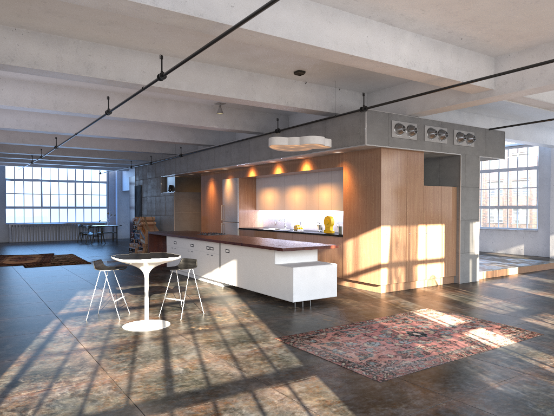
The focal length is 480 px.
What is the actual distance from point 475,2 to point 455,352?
3990 millimetres

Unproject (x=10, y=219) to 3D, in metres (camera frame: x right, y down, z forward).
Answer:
(-13.58, 0.05, 22.68)

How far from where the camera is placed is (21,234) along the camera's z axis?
22.7 meters

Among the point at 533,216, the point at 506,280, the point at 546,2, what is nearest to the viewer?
the point at 546,2

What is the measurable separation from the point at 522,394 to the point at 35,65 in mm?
6926

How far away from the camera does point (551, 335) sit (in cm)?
599

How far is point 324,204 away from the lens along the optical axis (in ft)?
36.5

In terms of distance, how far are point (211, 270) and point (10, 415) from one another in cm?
632

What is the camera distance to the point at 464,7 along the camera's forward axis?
5675mm

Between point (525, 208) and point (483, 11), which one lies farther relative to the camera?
point (525, 208)

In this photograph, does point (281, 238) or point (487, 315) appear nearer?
point (487, 315)

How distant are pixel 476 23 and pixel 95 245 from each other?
60.3ft

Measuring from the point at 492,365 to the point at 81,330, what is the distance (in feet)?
16.3

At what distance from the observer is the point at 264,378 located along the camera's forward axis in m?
4.48

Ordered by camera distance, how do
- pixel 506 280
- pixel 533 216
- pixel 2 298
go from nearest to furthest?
pixel 2 298 < pixel 506 280 < pixel 533 216

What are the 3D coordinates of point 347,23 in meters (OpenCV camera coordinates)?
(0.61, -2.37, 5.82)

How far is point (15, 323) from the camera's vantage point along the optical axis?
21.7 feet

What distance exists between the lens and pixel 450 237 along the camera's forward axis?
33.0 feet

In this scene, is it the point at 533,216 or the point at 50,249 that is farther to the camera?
the point at 50,249

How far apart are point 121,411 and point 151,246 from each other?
963cm

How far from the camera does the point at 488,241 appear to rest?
17.4 metres

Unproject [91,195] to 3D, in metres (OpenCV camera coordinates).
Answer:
(-10.62, -1.17, 24.73)

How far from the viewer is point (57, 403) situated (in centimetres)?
391
